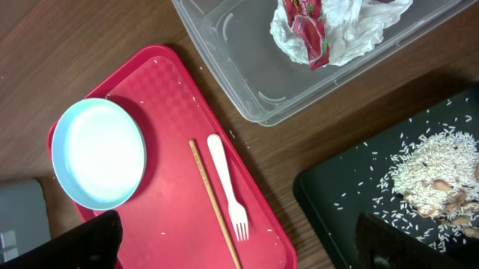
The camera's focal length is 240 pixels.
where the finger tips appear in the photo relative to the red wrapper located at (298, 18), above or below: Below.
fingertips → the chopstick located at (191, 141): 28.7 centimetres.
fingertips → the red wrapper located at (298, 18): 28.0 centimetres.
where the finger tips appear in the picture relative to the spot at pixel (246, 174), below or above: Below.
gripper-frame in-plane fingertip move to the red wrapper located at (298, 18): Right by 7.3 centimetres, up by 7.7 centimetres.
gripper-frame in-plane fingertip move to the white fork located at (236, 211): Left by 0.2 centimetres, down by 18.1 centimetres.
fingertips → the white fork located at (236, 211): 27.3 centimetres.
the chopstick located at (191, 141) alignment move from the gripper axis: Left by 7.1 centimetres, down by 9.4 centimetres.
